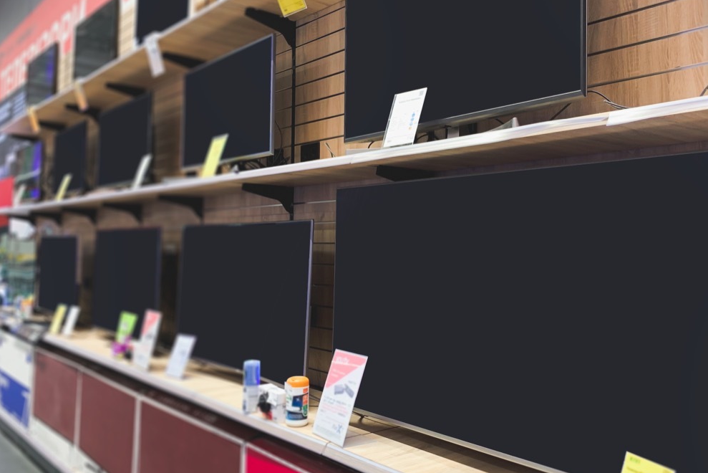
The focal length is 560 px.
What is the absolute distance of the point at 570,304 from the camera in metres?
1.15

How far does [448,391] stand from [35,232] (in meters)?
4.81

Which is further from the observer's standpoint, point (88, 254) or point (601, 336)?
point (88, 254)

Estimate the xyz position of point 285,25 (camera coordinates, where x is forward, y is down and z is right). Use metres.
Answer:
(2.25, -0.83, -0.27)

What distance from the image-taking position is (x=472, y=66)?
142 centimetres

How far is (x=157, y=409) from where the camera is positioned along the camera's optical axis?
2307mm

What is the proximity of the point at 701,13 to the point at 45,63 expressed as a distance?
5522 mm

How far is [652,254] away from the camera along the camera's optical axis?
103 centimetres

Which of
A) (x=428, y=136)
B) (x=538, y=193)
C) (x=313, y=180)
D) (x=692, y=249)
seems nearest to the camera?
(x=692, y=249)

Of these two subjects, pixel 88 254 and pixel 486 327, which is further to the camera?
pixel 88 254

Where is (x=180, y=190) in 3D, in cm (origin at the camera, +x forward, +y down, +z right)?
(258, -21, -77)

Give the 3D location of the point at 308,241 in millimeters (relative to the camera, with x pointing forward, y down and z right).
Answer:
(1853, 15, -146)

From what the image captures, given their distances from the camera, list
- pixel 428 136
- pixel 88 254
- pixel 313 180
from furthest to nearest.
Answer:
1. pixel 88 254
2. pixel 313 180
3. pixel 428 136

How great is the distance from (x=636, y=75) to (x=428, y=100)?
0.52 m

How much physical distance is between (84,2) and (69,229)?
6.05 ft

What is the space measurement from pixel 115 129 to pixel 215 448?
230 cm

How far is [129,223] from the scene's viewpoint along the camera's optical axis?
3.62 metres

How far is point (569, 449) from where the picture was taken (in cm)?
113

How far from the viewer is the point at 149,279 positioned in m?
2.97

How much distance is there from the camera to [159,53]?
9.05ft

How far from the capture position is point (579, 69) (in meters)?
1.20

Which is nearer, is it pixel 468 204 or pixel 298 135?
pixel 468 204

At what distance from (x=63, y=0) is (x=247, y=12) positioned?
384cm
